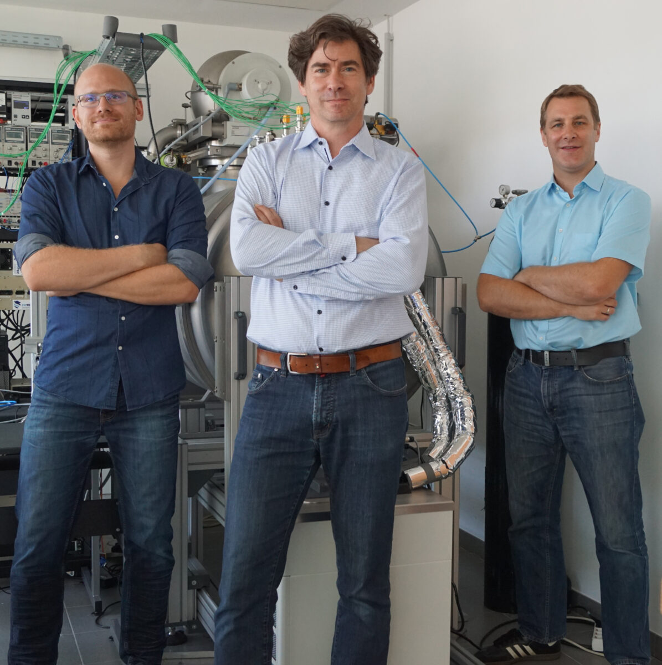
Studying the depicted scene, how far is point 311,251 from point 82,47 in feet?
11.1

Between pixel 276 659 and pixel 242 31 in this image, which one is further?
pixel 242 31

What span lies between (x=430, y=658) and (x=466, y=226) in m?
2.13

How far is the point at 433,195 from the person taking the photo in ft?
13.1

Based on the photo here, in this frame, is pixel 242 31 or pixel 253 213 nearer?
pixel 253 213

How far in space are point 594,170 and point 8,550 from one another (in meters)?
2.59

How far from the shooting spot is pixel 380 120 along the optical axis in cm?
336

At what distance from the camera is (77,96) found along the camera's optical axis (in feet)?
7.29

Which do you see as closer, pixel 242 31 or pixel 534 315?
pixel 534 315

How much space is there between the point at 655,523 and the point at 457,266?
5.00 ft

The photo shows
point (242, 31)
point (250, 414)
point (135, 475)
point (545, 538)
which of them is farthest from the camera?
point (242, 31)

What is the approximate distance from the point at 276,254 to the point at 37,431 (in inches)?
33.9

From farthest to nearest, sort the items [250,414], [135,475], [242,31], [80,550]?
1. [242,31]
2. [80,550]
3. [135,475]
4. [250,414]

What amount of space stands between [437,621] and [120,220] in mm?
1392

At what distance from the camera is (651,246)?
270 cm

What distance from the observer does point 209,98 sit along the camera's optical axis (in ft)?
10.7

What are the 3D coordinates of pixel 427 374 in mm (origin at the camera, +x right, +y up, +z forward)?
(263, -115, 2145)

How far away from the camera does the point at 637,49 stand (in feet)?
8.93

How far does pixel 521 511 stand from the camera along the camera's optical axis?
8.69 feet

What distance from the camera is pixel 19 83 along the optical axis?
4363mm

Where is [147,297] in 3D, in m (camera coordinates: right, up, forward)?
(-0.50, 0.10, 2.15)

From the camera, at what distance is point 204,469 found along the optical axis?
2725 mm

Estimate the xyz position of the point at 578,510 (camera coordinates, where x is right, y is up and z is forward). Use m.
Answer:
(0.96, -0.69, 3.08)
